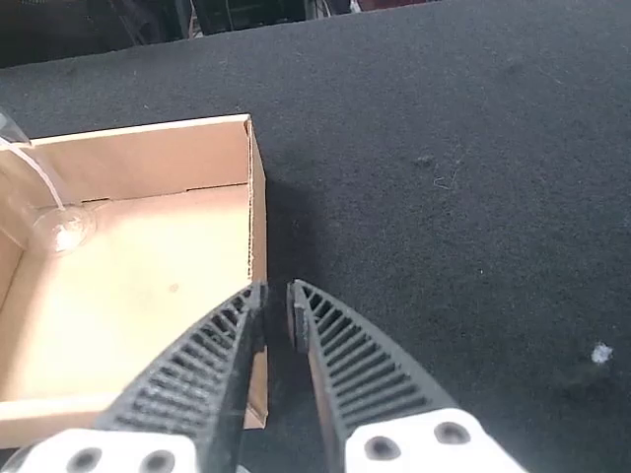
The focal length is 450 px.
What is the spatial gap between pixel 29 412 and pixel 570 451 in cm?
20.8

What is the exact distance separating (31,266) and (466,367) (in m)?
0.248

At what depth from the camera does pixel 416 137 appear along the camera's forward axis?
289mm

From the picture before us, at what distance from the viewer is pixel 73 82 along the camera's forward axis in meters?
0.373

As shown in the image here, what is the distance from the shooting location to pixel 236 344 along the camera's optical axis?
0.108 meters

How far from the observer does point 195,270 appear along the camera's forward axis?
0.251 meters

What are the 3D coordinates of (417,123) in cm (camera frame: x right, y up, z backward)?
(7.1, 7.1, -29.6)

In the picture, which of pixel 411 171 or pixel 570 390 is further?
pixel 411 171

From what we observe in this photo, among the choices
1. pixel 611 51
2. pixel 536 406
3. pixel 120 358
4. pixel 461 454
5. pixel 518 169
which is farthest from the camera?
pixel 611 51

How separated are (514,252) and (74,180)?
10.15 inches

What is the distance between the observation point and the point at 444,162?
275 millimetres

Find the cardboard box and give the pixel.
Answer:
(252, 196)

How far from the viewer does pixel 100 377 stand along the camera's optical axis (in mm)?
222

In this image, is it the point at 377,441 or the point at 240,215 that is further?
the point at 240,215

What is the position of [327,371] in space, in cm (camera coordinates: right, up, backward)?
(0.4, -3.1, -9.8)

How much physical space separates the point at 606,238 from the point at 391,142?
13.1cm

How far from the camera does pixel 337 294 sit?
9.15 inches

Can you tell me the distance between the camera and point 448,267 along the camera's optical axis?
0.766 feet
